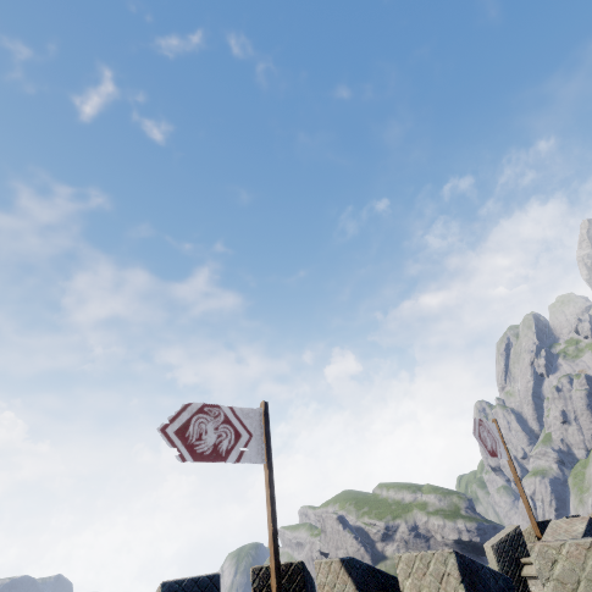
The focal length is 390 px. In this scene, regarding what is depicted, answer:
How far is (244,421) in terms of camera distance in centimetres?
1042

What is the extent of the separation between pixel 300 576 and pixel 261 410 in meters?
3.97

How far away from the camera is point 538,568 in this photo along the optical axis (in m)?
5.14

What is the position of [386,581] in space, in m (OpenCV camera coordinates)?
(1.80, 5.90, 7.95)

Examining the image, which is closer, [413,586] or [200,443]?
[413,586]

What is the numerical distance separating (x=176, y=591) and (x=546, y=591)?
7.16 metres

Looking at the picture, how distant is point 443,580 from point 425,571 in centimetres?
35

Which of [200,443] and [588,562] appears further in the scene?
[200,443]

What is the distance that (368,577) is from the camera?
25.5ft

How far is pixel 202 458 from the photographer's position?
30.4 feet

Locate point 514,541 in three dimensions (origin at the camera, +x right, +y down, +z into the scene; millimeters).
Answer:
(7846, 9095, 14271)

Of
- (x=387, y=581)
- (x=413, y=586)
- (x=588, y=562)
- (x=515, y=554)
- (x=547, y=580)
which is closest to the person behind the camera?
(x=588, y=562)

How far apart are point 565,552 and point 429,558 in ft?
7.28

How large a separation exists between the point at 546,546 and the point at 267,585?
23.1ft

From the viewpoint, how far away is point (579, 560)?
4.81 meters

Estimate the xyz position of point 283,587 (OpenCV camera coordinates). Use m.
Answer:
(-0.32, 7.15, 9.41)

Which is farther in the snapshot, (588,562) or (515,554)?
(515,554)

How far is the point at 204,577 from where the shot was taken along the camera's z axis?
8780 mm

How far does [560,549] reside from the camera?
16.3 ft

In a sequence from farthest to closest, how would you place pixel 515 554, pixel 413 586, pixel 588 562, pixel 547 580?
pixel 515 554, pixel 413 586, pixel 547 580, pixel 588 562

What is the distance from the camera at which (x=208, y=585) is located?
874cm

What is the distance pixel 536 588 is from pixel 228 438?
480 inches

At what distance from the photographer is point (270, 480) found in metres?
9.92
